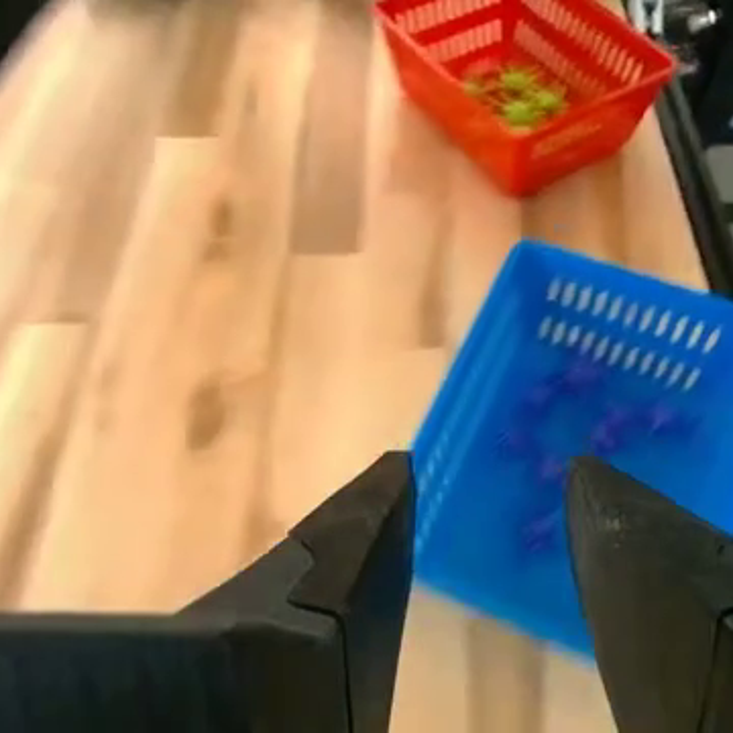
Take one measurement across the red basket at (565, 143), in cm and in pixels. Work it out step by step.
Real size: about 15.1 cm
Opposite edges: (408, 98), (654, 98)
Size in pixels = 654 - 408 = 246 px
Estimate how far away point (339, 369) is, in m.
0.33
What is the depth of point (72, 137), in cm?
42.4
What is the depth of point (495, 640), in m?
0.26
